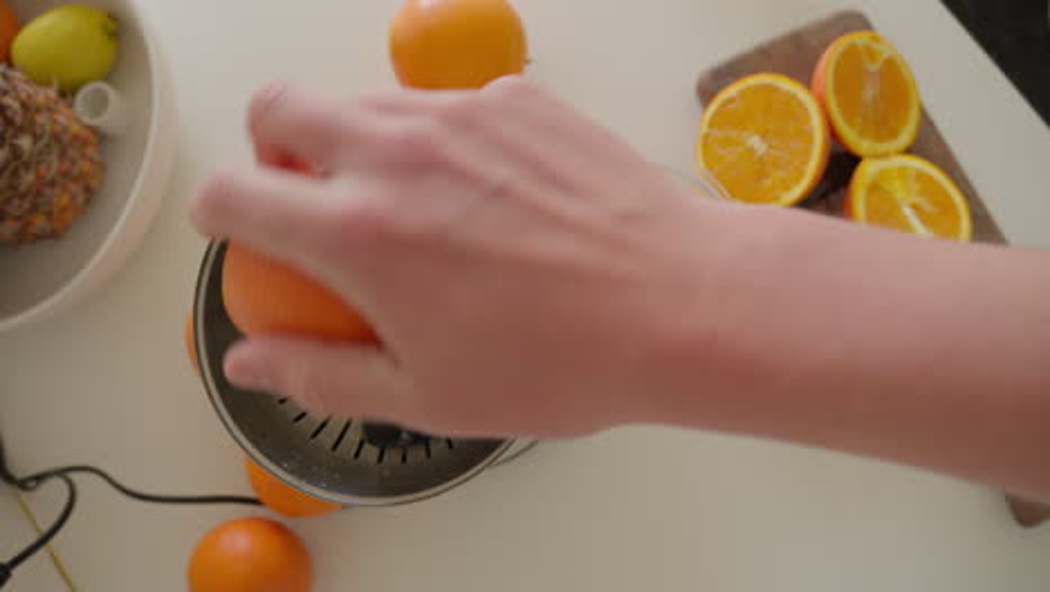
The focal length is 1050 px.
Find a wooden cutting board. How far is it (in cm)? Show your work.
Location: (842, 164)
Edge pixels: (754, 48), (1004, 238)
Size in the image = sqrt((1004 - 754)^2 + (238 - 48)^2) = 314 px
Physical size ≈ 18.2 cm
Distance = focal length * physical size / size in the image = 1050 * 18.2 / 314 = 60.9 cm
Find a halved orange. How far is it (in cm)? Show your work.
Location: (766, 140)
Edge pixels: (719, 93), (811, 189)
Size in the image = sqrt((811 - 719)^2 + (189 - 93)^2) = 133 px
Physical size ≈ 7.5 cm
Distance = focal length * physical size / size in the image = 1050 * 7.5 / 133 = 59.2 cm
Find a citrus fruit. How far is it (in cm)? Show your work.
Location: (283, 301)
Edge pixels: (223, 274), (373, 337)
Size in the image = sqrt((373 - 223)^2 + (337 - 274)^2) = 163 px
Physical size ≈ 6.0 cm
Distance = focal length * physical size / size in the image = 1050 * 6.0 / 163 = 38.7 cm
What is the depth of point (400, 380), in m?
0.378
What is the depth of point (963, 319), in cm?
35.7
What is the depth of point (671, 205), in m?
0.384
